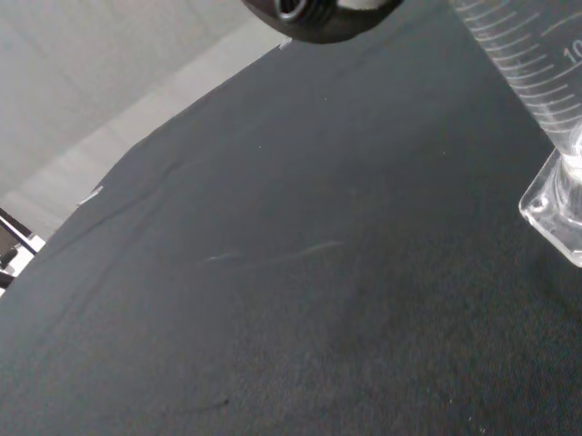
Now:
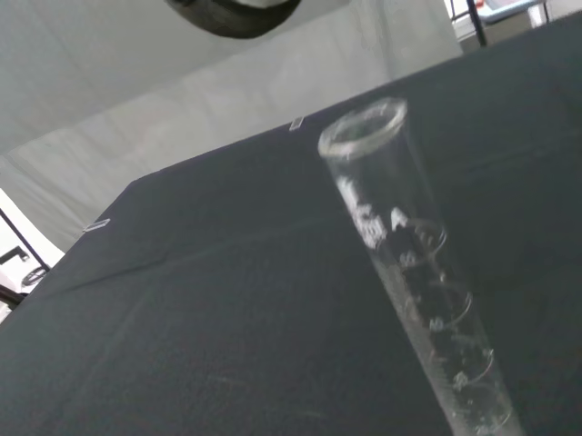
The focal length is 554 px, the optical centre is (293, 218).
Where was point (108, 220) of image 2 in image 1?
[101, 187]
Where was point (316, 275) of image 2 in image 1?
[313, 132]
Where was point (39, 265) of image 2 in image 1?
hidden
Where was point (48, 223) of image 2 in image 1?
hidden
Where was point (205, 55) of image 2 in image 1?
[195, 42]
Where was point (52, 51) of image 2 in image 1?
[44, 71]
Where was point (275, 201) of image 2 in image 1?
[264, 100]
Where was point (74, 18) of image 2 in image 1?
[58, 32]
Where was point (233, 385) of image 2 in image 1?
[220, 261]
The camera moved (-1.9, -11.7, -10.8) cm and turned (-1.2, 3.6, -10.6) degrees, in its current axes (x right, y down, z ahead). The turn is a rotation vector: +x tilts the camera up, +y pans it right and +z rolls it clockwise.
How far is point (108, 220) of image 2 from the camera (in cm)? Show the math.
In image 1: (101, 187)
Lens distortion: small
With the camera's turn undone = (101, 187) rotated by (1.2, -3.6, 10.6) degrees = (71, 136)
Disparity in y = 136 − 220 = -84 px
Pixels from centre = 136 − 218 = -82 px
Depth = (focal length × move down − pixels from centre × move ahead) ÷ disparity = (554 × (-11.7) − (-82) × (-10.8)) ÷ (-84) = (-6481.8 − 885.6) ÷ (-84) = -7367.4 ÷ (-84) = 87.7 cm
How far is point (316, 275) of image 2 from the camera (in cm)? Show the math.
In image 1: (313, 132)
Lens distortion: small
With the camera's turn undone = (313, 132) rotated by (1.2, -3.6, 10.6) degrees = (295, 122)
Disparity in y = 122 − 275 = -153 px
Pixels from centre = 122 − 218 = -96 px
Depth = (focal length × move down − pixels from centre × move ahead) ÷ disparity = (554 × (-11.7) − (-96) × (-10.8)) ÷ (-153) = (-6481.8 − 1036.8) ÷ (-153) = -7518.6 ÷ (-153) = 49.1 cm
